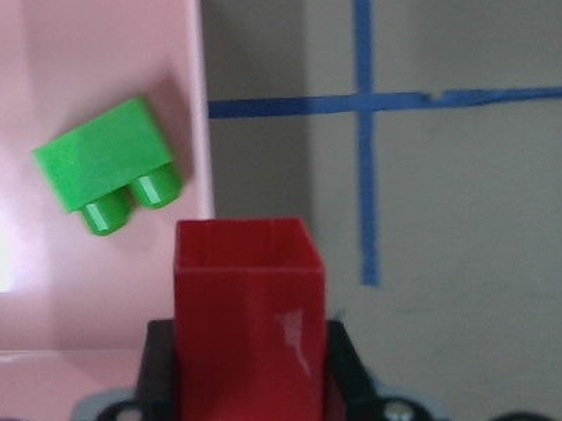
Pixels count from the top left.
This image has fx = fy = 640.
width of the block seen at (x=116, y=156)?
Answer: 6.2cm
what is distance of the block seen at (x=116, y=156) to the camera
Answer: 32.4cm
